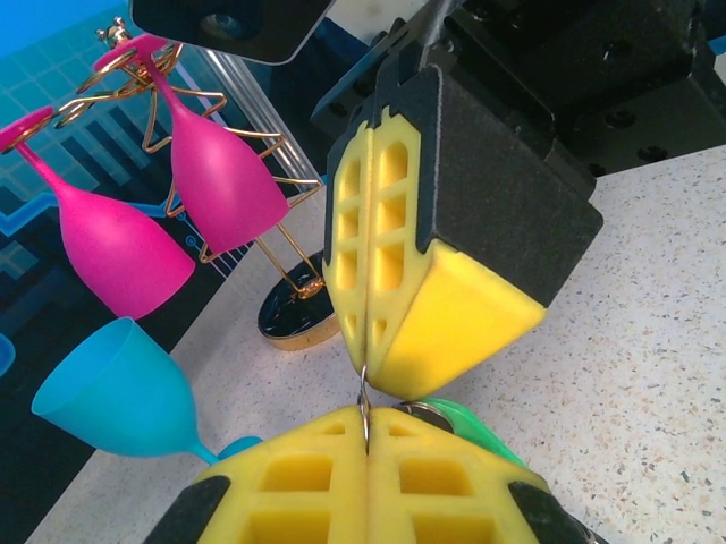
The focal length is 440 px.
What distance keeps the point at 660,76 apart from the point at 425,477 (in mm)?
94

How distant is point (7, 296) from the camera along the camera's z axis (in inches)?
19.74

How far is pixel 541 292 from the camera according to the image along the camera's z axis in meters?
0.097

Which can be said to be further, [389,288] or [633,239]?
[633,239]

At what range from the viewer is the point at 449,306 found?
90 millimetres

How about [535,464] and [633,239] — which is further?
[633,239]

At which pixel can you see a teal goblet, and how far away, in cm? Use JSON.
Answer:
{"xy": [115, 397], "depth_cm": 28.6}

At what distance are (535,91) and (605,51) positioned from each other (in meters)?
0.017

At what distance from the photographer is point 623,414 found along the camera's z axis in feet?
0.847

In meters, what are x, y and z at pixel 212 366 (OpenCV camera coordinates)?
(-0.187, 0.119, 0.547)

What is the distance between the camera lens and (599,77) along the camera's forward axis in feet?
0.323

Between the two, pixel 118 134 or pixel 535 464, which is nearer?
pixel 535 464

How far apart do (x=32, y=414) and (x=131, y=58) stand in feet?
1.418

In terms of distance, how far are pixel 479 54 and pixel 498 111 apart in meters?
0.014

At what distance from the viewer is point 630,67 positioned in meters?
0.094

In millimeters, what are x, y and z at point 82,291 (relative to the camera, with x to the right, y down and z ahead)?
(-362, 26, 564)

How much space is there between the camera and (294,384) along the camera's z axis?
439mm

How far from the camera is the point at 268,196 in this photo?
374mm
